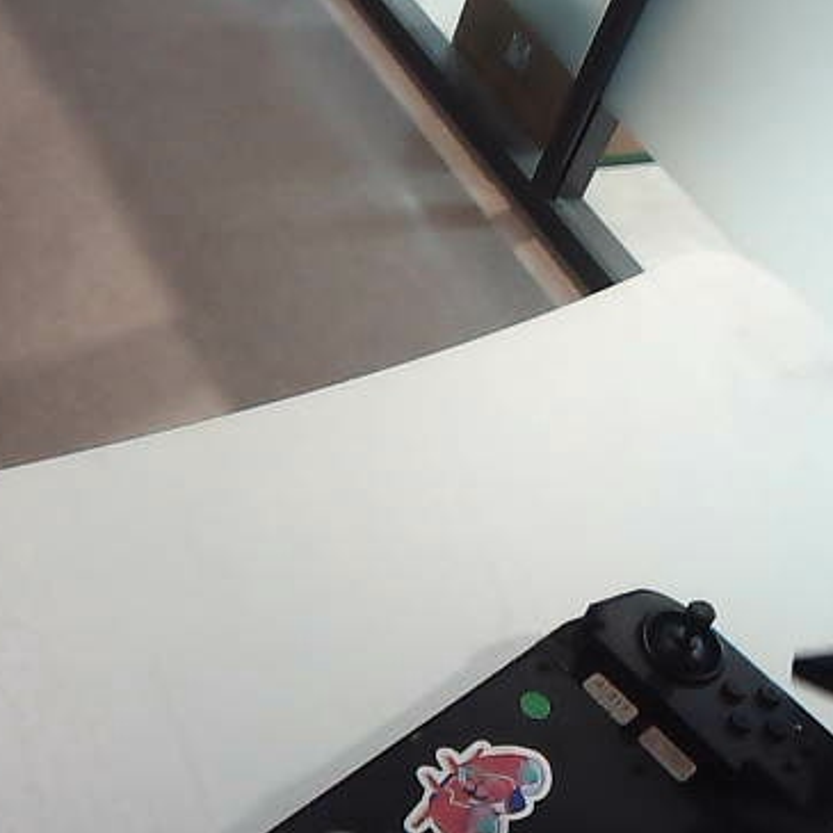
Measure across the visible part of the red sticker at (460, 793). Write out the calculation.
Actual size: about 3.6 cm
Endpoints: (420, 784), (533, 810)
Apparent size = sqrt((533 - 420)^2 + (810 - 784)^2) = 116 px
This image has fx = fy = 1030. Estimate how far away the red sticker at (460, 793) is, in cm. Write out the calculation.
Distance from the camera = focal length * actual size / apparent size = 1030 * 3.6 / 116 = 32.0 cm
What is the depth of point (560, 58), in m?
1.64
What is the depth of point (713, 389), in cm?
54.0
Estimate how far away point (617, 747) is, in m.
0.35
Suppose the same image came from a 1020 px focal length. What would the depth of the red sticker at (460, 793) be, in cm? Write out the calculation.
Distance from the camera = focal length * actual size / apparent size = 1020 * 3.6 / 116 = 31.7 cm
